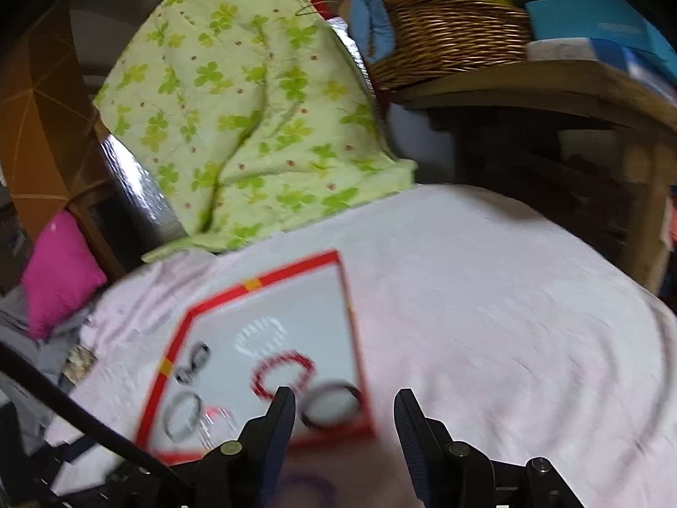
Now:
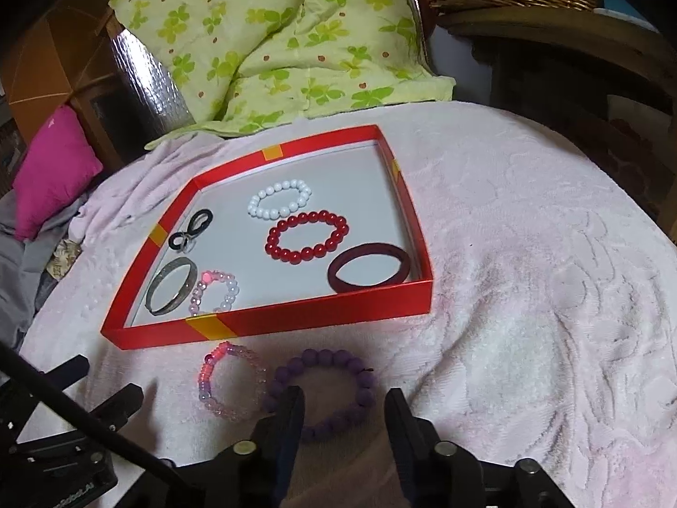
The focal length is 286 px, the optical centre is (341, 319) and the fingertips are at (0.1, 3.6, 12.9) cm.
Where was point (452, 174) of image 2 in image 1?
[406, 290]
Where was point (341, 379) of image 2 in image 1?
[313, 497]
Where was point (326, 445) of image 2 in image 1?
out of view
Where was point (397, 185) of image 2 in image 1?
[349, 320]
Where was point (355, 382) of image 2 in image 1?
[324, 498]
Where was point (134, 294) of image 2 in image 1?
[153, 421]
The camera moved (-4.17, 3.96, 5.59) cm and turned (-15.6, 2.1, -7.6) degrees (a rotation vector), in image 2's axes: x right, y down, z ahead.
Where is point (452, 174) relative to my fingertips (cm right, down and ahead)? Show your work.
In image 1: (406, 290)
Lens distortion: too large to triangulate
Depth by eye ≈ 25.2 cm
Right of the camera ≈ 11.4 cm
Down from the camera ≈ -15.0 cm
Offset = (right, down, depth) − fingertips = (11.4, -15.0, 25.2) − (0.1, 3.6, 12.9) = (11.3, -18.6, 12.3) cm
Between the fingers? no
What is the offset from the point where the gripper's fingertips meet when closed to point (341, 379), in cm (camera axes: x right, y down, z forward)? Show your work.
In image 1: (313, 497)
Lens distortion: too large to triangulate
Depth by eye ≈ 15.3 cm
Right of the camera = (x − centre x) × depth ÷ focal length = (341 − 341) × 15.3 ÷ 286 = 0.0 cm
Down from the camera = (y − centre y) × depth ÷ focal length = (379 − 319) × 15.3 ÷ 286 = 3.2 cm
Offset = (right, down, depth) − fingertips = (0.0, 3.2, 15.3) − (0.1, 3.6, 12.9) = (-0.1, -0.4, 2.4) cm
Between the fingers? no
